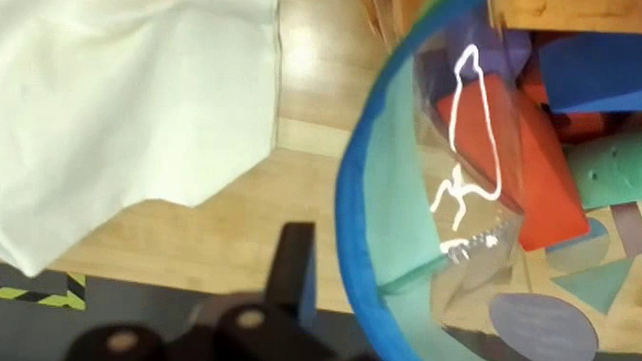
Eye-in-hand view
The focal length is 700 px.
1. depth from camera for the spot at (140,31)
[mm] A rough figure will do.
The spot at (140,31) has a depth from the camera of 427mm.
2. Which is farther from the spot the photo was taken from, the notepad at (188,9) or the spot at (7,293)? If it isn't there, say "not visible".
not visible
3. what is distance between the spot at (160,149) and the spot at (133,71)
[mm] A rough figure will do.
A straight line from the spot at (160,149) to the spot at (133,71) would be 74mm long.
